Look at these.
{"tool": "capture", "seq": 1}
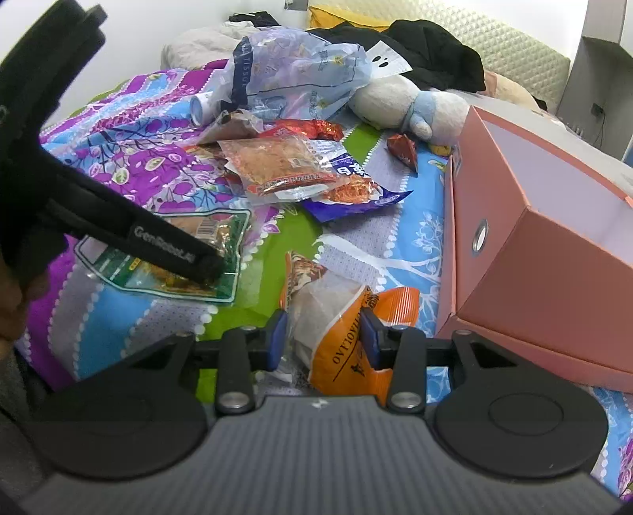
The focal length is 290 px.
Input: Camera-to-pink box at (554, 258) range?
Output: approx. 12.3 cm
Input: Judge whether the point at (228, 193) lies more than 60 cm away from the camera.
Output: no
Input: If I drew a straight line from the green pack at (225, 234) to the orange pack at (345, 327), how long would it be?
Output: approx. 13.8 cm
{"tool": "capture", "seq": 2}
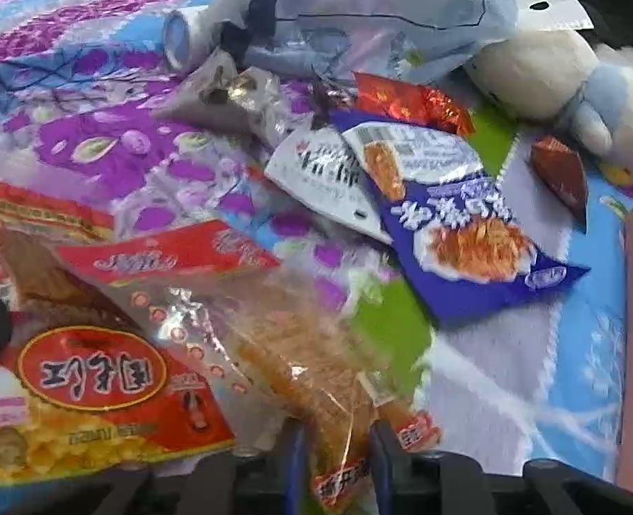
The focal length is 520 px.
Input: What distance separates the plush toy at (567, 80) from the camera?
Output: approx. 39.7 cm
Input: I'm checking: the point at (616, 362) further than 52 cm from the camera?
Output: no
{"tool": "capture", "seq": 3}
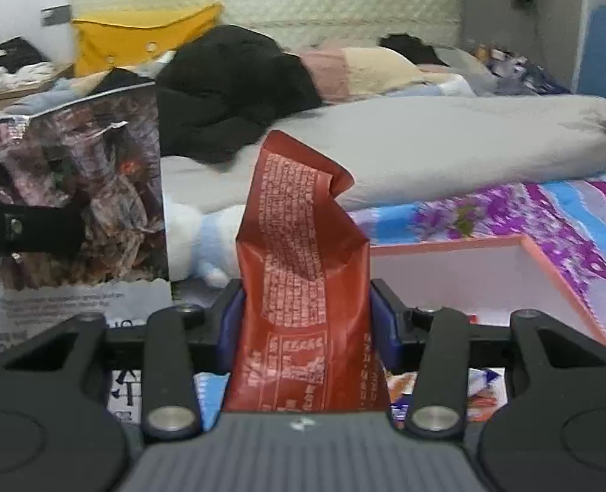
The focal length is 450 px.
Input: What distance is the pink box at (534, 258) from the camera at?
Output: approx. 47.5 cm
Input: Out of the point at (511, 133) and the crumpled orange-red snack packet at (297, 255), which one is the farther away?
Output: the point at (511, 133)
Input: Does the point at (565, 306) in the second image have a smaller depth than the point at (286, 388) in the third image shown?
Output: no
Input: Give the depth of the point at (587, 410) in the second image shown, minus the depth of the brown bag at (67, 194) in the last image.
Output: 5.6 cm
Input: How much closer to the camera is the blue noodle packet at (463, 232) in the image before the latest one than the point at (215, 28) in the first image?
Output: 46.9 cm
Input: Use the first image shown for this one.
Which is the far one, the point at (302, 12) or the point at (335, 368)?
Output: the point at (302, 12)
